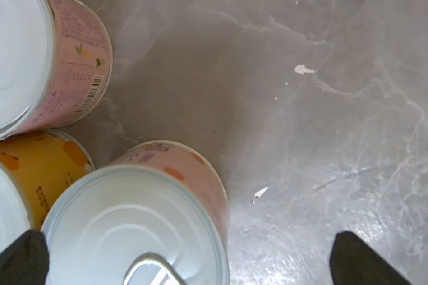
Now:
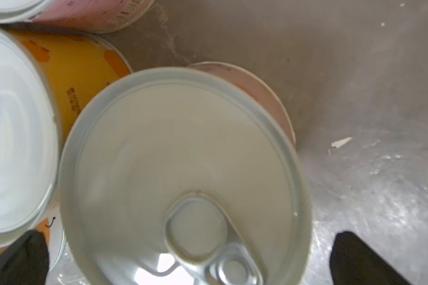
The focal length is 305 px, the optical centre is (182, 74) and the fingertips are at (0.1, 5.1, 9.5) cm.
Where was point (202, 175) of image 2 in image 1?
[150, 243]
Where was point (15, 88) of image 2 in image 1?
out of view
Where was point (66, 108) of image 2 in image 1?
[36, 205]
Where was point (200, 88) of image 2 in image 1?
[140, 178]
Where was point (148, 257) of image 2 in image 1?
out of view
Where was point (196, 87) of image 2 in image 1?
[138, 178]
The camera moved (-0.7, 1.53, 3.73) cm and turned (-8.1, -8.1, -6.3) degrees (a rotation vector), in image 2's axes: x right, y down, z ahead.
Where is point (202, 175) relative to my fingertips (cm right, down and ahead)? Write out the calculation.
Same point in image 1: (150, 243)
Lens distortion: small, but non-square pixels can throw off triangulation
Estimated depth ≈ 8.7 cm
Right of the camera ≈ 0.5 cm
Down from the camera ≈ 2.7 cm
From the fingertips = (right, down, depth) - fingertips = (0.5, 2.7, 8.7) - (0.1, 5.1, 9.5) = (0.4, -2.4, -0.8) cm
Between the fingers? no
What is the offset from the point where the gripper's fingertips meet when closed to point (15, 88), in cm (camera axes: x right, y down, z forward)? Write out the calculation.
Same point in image 1: out of view, so can't triangulate
Estimated depth ≈ 10.3 cm
Right of the camera = (x - centre x) * depth / focal length = (15 - 182) * 10.3 / 305 = -5.6 cm
Down from the camera = (y - centre y) * depth / focal length = (88 - 74) * 10.3 / 305 = 0.5 cm
From the fingertips = (right, down, depth) - fingertips = (-5.6, 0.5, 10.3) - (0.1, 5.1, 9.5) = (-5.7, -4.6, 0.8) cm
Between the fingers? no
